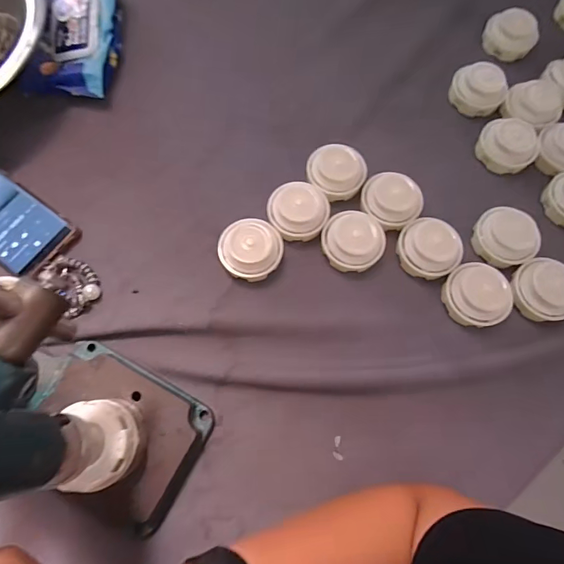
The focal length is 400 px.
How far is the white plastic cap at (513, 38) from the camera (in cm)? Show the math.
Endpoints: (481, 35), (539, 35)
Real span ≈ 7.3 cm
Span in the image = 539 − 481 = 58 px
Depth = focal length × real span ÷ span in the image = 400 × 7.3 ÷ 58 = 50.3 cm
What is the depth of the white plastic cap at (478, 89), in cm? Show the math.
Endpoints: (448, 89), (508, 89)
Real span ≈ 7.0 cm
Span in the image = 508 − 448 = 60 px
Depth = focal length × real span ÷ span in the image = 400 × 7.0 ÷ 60 = 46.7 cm
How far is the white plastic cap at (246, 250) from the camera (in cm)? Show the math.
Endpoints: (217, 250), (283, 250)
Real span ≈ 6.8 cm
Span in the image = 283 − 217 = 66 px
Depth = focal length × real span ÷ span in the image = 400 × 6.8 ÷ 66 = 41.2 cm
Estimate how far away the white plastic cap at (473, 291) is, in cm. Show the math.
Endpoints: (440, 294), (513, 295)
Real span ≈ 7.1 cm
Span in the image = √((513 − 440)² + (295 − 294)²) = 73 px
Depth = focal length × real span ÷ span in the image = 400 × 7.1 ÷ 73 = 38.9 cm
